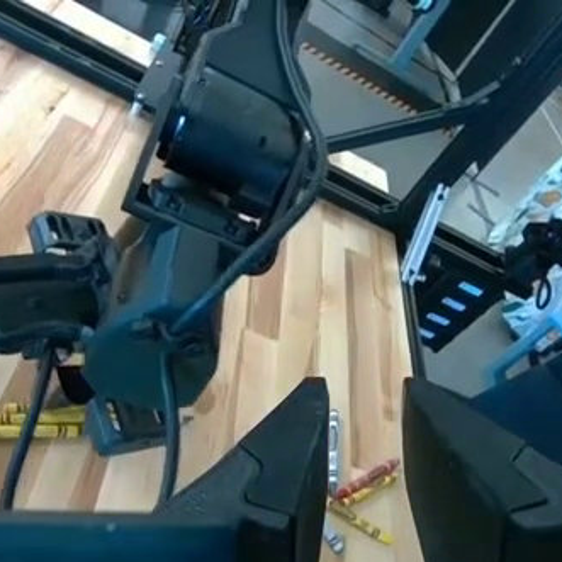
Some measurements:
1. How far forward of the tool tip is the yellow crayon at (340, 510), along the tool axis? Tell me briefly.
The yellow crayon at (340, 510): 308 millimetres.
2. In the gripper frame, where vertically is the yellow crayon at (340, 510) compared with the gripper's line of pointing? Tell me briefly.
283 millimetres down relative to the gripper axis.
